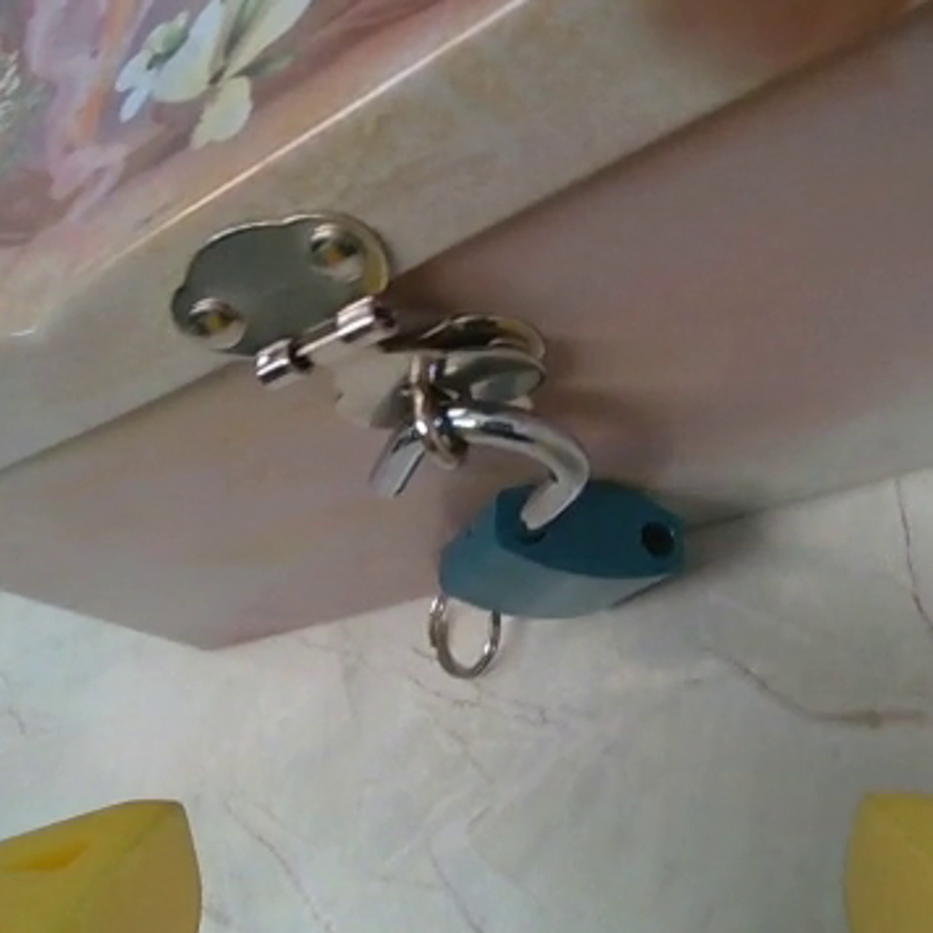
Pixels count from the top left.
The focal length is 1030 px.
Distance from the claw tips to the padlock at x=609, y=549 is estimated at 4.5 centimeters.
